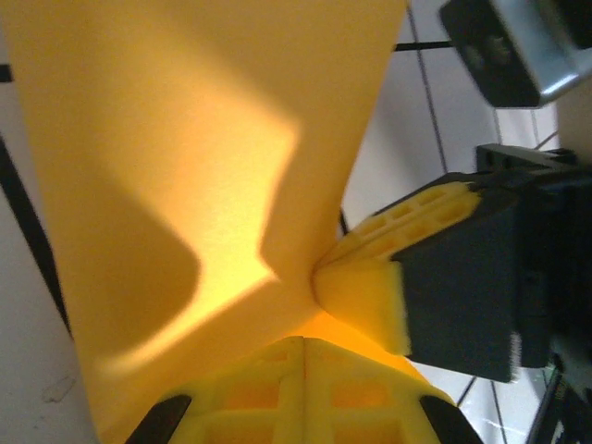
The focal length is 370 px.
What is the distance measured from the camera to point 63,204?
0.279 feet

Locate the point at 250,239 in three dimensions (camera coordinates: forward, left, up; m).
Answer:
(0.118, 0.014, -0.005)

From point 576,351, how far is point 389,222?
67 mm

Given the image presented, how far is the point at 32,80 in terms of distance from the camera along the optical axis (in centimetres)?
8.1

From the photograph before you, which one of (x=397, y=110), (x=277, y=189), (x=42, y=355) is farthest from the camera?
(x=397, y=110)

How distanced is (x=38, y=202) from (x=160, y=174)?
0.093 ft

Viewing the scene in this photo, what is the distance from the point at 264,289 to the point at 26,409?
0.221ft

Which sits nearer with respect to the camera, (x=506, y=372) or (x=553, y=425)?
(x=506, y=372)

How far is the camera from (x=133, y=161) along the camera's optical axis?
9.3 centimetres

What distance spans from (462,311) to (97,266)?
10.1 cm

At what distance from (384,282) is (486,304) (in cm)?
3.0

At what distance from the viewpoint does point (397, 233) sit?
0.402 ft

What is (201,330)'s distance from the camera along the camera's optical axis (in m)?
0.11

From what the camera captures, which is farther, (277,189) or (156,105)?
(277,189)

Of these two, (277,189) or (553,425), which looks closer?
(277,189)

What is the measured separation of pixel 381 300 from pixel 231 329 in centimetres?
4.7

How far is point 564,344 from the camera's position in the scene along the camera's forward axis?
11.3cm

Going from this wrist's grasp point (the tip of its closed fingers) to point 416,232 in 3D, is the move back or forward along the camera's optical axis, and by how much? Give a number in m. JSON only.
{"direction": "forward", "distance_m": 0.025}

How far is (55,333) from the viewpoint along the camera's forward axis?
0.273 ft

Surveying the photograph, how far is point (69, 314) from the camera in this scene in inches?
3.30

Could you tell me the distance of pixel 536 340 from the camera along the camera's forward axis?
0.11 m

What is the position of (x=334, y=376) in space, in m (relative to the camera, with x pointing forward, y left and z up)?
(0.072, -0.008, -0.030)

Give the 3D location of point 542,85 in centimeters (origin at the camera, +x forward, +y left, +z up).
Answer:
(9.9, -6.8, 3.8)

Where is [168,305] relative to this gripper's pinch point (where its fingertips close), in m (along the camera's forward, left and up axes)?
(0.006, 0.036, 0.012)

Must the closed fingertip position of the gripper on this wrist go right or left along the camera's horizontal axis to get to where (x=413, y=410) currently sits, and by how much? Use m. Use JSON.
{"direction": "right", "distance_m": 0.018}

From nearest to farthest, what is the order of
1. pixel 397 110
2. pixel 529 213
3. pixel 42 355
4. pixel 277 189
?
pixel 42 355 → pixel 529 213 → pixel 277 189 → pixel 397 110

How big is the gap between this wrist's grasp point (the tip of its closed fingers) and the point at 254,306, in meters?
0.03
